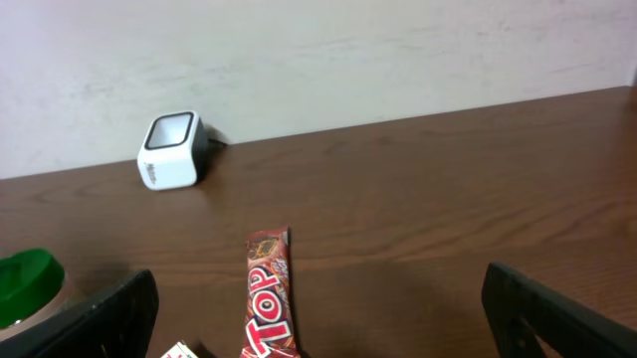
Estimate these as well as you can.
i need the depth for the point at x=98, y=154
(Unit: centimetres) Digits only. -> 64.0
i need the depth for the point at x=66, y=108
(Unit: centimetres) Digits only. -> 59.2
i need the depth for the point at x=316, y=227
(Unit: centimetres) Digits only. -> 37.5
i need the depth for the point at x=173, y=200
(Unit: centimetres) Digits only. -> 47.9
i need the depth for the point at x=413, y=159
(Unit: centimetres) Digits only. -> 46.8
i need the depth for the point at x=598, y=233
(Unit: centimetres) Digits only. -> 30.1
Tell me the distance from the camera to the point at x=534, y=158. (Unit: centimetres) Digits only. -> 42.0
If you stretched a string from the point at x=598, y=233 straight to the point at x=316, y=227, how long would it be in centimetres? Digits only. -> 27.6
